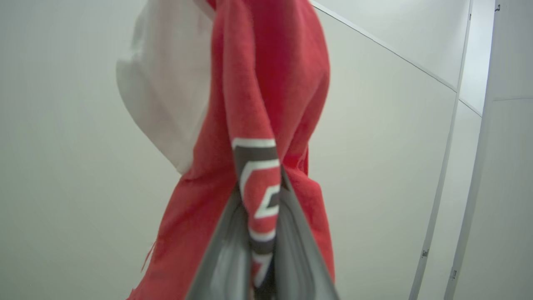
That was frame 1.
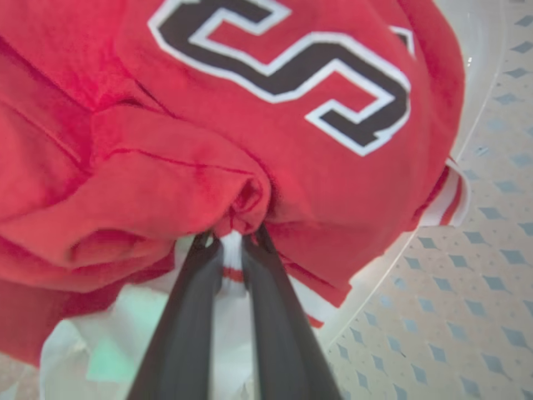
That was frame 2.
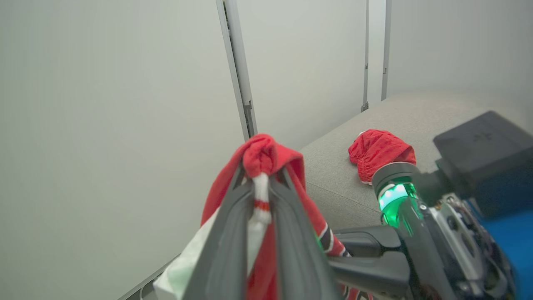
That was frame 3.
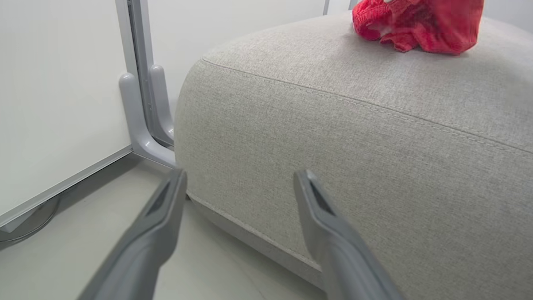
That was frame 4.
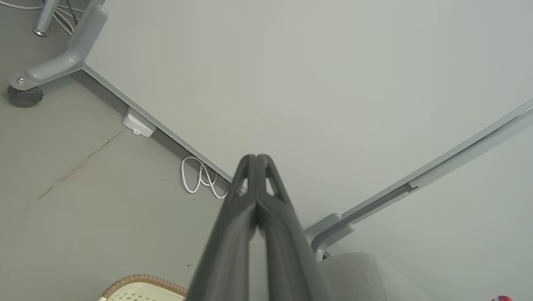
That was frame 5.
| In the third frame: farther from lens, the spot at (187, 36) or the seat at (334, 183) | spot at (187, 36) |
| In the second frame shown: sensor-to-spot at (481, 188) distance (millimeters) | 113 |
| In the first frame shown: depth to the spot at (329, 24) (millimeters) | 653 |
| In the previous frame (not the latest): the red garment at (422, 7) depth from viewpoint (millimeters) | 309 |
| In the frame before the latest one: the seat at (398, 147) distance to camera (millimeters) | 260 |
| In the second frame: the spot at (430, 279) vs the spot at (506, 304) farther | spot at (430, 279) |
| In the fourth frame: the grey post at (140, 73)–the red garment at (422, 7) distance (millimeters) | 530 |
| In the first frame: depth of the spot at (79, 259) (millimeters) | 450 |
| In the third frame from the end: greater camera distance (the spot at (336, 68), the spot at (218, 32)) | spot at (336, 68) |
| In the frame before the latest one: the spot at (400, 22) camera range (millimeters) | 324 |
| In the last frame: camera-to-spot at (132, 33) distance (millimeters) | 639 |
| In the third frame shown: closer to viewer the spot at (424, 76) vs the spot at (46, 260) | spot at (46, 260) |
